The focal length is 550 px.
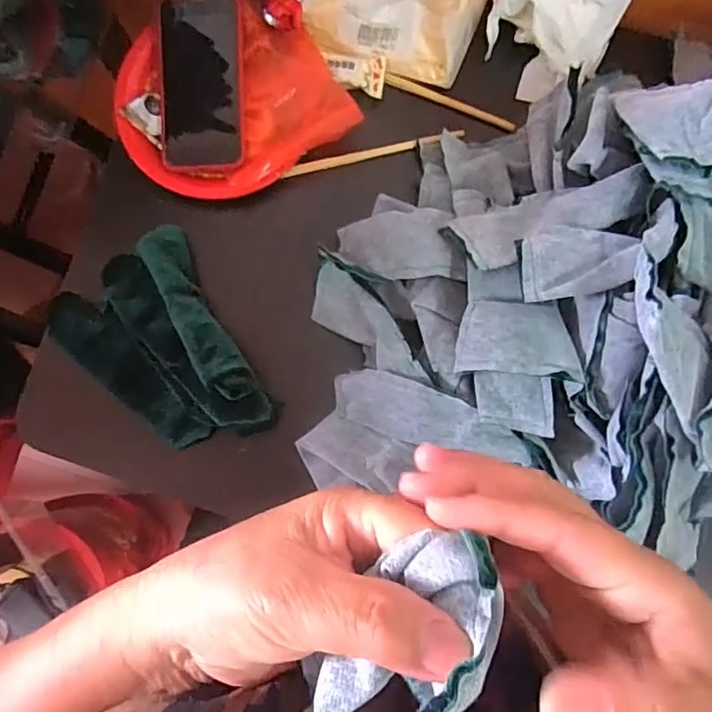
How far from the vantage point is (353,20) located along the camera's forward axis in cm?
45.3

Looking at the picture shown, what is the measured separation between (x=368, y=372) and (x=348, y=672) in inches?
10.56

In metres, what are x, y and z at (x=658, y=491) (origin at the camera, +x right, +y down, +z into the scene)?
(0.202, 0.093, 0.373)

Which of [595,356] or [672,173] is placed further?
[595,356]

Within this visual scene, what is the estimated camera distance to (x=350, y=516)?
0.189m

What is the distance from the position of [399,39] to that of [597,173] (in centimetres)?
20.2

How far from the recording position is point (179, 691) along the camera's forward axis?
0.201 m

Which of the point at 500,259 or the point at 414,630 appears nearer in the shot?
the point at 414,630

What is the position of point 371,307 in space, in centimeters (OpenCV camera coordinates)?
(1.1, -3.6, 43.3)

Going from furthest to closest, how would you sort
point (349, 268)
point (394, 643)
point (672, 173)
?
point (349, 268) → point (672, 173) → point (394, 643)

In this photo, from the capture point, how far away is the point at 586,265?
1.139 ft

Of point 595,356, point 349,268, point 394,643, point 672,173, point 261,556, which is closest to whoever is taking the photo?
point 394,643

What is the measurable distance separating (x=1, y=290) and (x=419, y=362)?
405 mm

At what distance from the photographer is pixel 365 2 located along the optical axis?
0.442m

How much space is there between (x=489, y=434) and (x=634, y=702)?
270 mm

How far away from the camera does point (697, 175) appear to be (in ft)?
1.077

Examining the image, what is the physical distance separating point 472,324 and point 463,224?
6.9 centimetres

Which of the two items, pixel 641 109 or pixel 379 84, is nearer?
pixel 641 109

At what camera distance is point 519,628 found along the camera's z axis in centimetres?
23.5

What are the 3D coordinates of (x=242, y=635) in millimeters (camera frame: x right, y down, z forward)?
(-37, 91, 169)

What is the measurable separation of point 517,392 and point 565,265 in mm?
90

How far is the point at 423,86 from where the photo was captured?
48.7 cm

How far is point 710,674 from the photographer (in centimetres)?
16.4
